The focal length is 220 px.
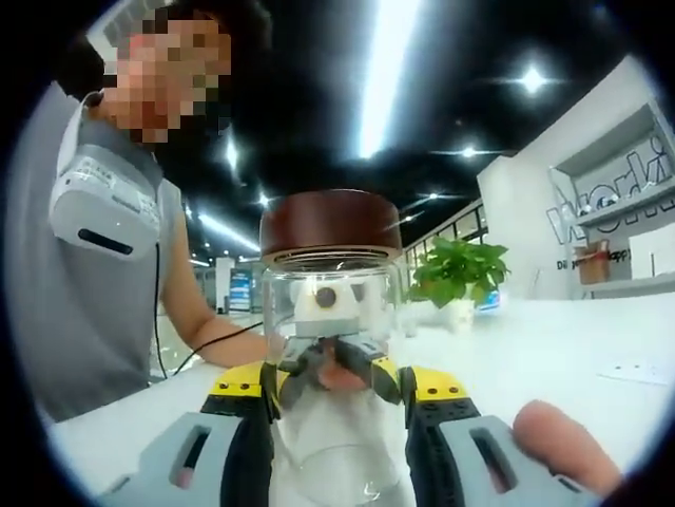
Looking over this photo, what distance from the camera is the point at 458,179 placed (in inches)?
133.14

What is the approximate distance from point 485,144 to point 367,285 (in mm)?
3520

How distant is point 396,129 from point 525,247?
2.250 meters

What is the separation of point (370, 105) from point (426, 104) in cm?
68.1

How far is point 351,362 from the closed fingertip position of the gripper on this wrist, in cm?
4.9

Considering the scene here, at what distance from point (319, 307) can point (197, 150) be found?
3.371 meters

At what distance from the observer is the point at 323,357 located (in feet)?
0.267

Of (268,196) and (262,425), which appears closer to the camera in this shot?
(262,425)

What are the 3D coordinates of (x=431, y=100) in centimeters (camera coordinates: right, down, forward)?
(97.5, -181.7, 193.2)

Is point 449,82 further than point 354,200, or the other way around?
point 449,82

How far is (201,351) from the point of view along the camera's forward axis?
12.65 inches

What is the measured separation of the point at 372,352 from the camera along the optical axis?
8.4 cm

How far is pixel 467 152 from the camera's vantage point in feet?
8.822

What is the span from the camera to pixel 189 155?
234.6cm

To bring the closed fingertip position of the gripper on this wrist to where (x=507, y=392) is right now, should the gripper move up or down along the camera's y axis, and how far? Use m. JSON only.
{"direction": "down", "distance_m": 0.094}

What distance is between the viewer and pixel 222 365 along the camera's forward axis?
310 millimetres

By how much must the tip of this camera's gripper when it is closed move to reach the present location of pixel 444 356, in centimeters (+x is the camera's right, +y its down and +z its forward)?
(16.5, 11.6, 22.1)

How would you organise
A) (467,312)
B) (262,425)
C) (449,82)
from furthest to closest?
(449,82)
(467,312)
(262,425)

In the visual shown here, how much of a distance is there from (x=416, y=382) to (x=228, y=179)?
3777mm

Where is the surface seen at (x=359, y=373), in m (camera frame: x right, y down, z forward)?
(0.005, 0.045, 0.081)

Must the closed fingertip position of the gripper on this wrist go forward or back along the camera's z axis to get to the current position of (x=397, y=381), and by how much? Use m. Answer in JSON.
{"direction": "back", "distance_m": 0.041}

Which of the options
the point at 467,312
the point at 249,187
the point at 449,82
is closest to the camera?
the point at 467,312

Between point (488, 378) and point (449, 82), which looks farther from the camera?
point (449, 82)

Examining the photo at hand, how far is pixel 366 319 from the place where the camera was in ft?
0.280

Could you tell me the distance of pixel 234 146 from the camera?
241.4cm

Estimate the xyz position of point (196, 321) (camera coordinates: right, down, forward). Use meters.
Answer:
(-0.284, 0.115, 0.346)
